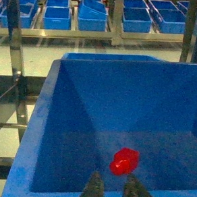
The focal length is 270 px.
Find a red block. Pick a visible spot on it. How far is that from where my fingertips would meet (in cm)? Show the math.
Where the fingertips would meet: pixel (109, 179), depth ≈ 10.1 cm
Red block: pixel (125, 161), depth ≈ 48.7 cm
Forward = object depth - fingertip depth = 48.7 - 10.1 = 38.6 cm
Right of the fingertips ≈ 6.2 cm
Down from the fingertips ≈ 5.5 cm
Total distance = sqrt(forward^2 + right^2 + down^2) = sqrt(38.6^2 + 6.2^2 + 5.5^2) = 39.5 cm
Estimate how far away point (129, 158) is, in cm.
49.3
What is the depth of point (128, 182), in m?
0.091
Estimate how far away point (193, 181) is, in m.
0.477
